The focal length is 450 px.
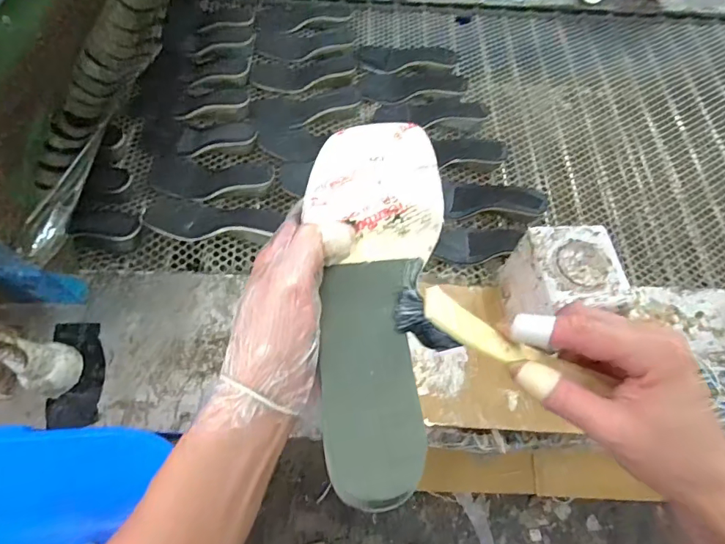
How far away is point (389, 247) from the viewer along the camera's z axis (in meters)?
0.25

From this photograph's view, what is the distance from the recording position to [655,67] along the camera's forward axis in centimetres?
101.3

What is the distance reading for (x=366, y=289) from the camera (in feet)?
0.78

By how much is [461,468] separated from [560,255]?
0.93 m

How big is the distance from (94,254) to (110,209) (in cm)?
7.9

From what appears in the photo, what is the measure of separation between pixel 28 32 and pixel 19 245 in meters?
0.25

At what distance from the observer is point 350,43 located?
99.8 centimetres

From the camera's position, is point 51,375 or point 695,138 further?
point 695,138

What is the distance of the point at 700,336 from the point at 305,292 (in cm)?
72.8

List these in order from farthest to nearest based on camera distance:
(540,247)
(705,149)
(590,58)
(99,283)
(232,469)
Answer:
(590,58) > (705,149) > (99,283) > (540,247) > (232,469)

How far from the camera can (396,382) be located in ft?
0.74

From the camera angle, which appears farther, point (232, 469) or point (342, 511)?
point (342, 511)

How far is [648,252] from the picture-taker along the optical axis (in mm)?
791

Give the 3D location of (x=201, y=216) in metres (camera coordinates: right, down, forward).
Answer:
(-0.274, -0.094, 0.766)

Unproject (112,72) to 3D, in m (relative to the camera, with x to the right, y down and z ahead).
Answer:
(-0.413, -0.330, 0.744)

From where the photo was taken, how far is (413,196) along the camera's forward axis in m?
0.26

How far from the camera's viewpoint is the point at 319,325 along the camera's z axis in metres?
0.23

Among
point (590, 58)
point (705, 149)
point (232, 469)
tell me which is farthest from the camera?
point (590, 58)

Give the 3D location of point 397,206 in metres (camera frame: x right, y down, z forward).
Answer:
(0.020, -0.037, 0.255)

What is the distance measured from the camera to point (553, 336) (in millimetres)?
239

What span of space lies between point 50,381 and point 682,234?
103.2 centimetres

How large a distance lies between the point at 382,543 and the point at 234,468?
1158mm

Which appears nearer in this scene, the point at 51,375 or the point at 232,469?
the point at 232,469
